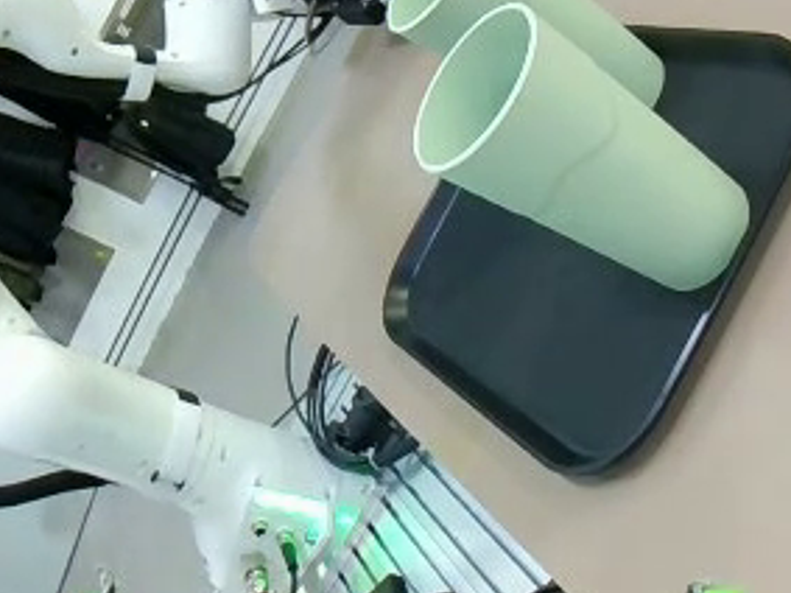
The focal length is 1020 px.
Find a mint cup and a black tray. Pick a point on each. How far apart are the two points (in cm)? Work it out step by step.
Mint cup: at (521, 124), depth ≈ 41.7 cm
Black tray: at (563, 342), depth ≈ 58.7 cm
Difference in the image plane ≈ 10.5 cm
Depth difference = 58.7 - 41.7 = 17.0 cm
Total distance = √(difference in the image plane² + depth difference²) = √(10.5² + 17.0²) = 20.0 cm
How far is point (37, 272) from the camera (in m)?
3.938
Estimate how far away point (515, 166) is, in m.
0.431
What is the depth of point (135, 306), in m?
4.425
